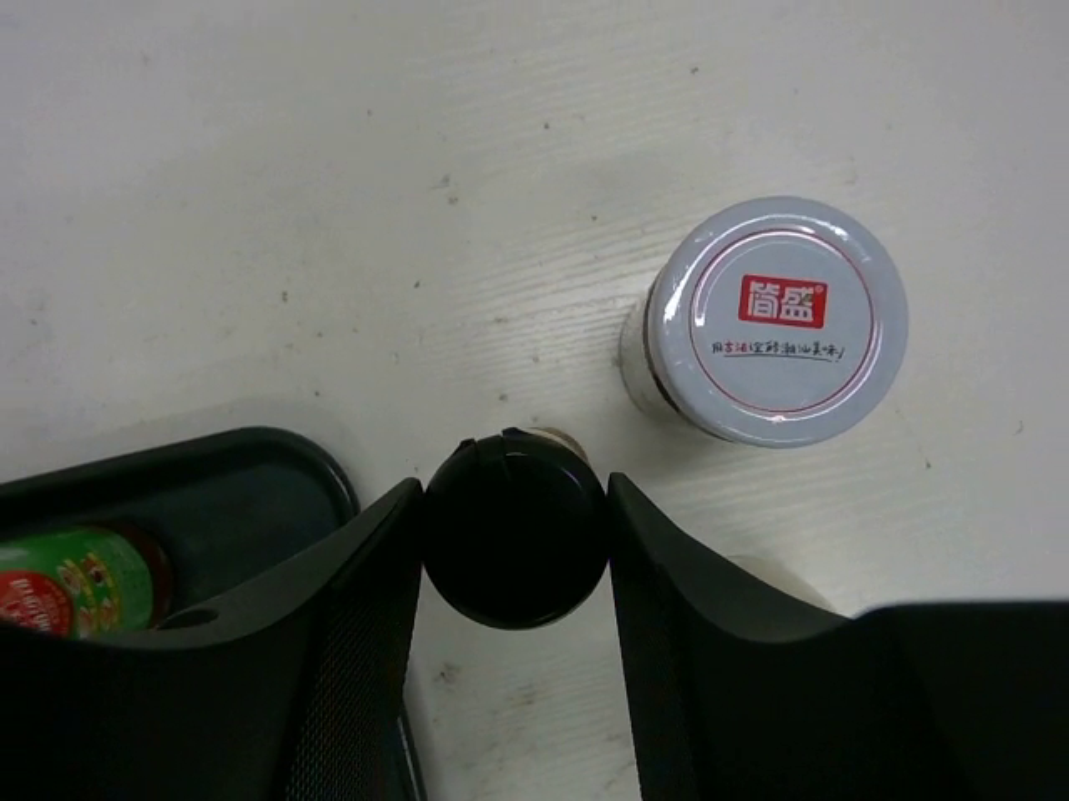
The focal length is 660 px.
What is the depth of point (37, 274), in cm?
26.0
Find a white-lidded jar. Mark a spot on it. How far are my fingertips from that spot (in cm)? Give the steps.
Where the fingertips would meet: at (515, 491), depth ≈ 14.9 cm
White-lidded jar: at (765, 334), depth ≈ 15.8 cm
Ahead = object depth - fingertip depth = 15.8 - 14.9 = 0.9 cm
Right of the fingertips ≈ 6.0 cm
Down from the fingertips ≈ -3.7 cm
Total distance = √(ahead² + right² + down²) = √(0.9² + 6.0² + (-3.7)²) = 7.1 cm
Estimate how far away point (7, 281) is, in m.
0.26
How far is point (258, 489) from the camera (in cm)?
25.7
